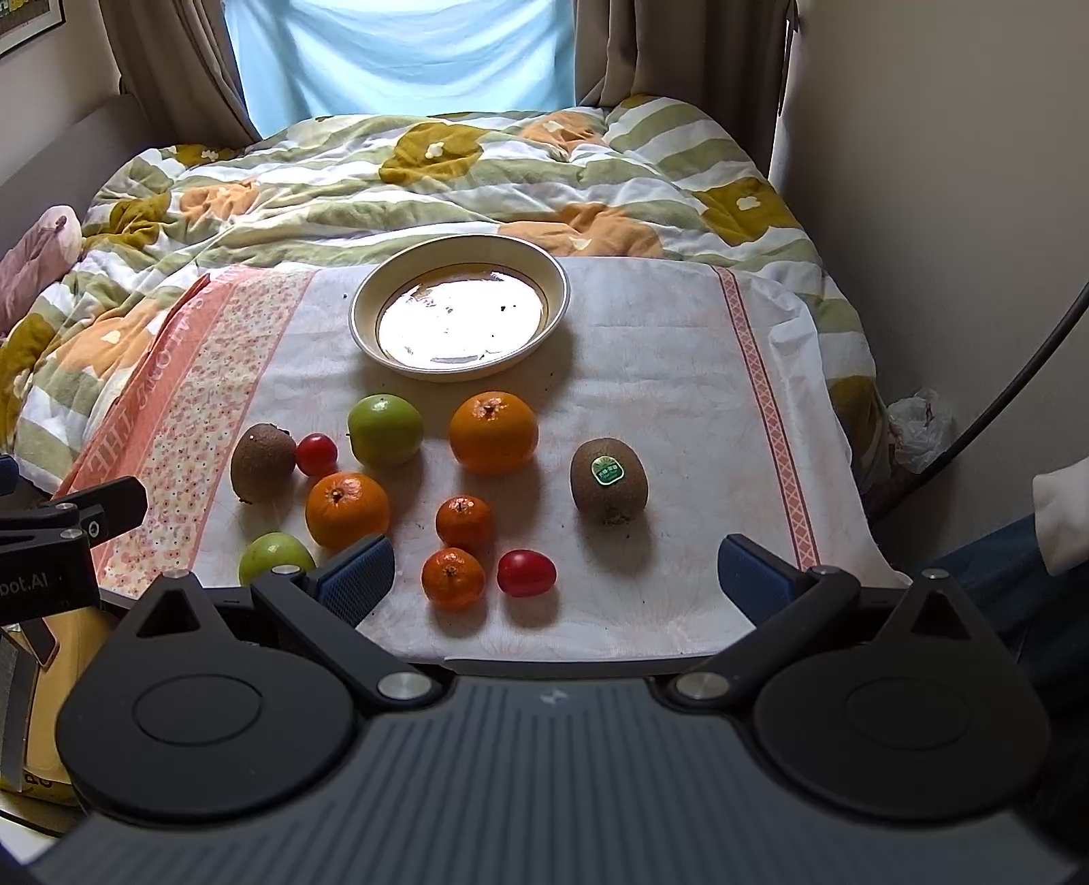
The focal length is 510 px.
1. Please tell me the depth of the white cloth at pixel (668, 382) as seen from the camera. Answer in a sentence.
From the viewpoint of this photo, the white cloth at pixel (668, 382) is 42.3 cm away.
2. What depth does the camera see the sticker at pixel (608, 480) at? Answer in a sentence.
In this image, the depth of the sticker at pixel (608, 480) is roughly 32.1 cm.
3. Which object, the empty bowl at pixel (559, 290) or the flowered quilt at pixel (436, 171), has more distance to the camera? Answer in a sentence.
Between the empty bowl at pixel (559, 290) and the flowered quilt at pixel (436, 171), the object deeper in the scene is the flowered quilt.
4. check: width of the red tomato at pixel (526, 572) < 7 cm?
yes
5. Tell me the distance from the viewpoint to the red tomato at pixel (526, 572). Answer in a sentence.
The distance from the camera to the red tomato at pixel (526, 572) is 30.0 cm.
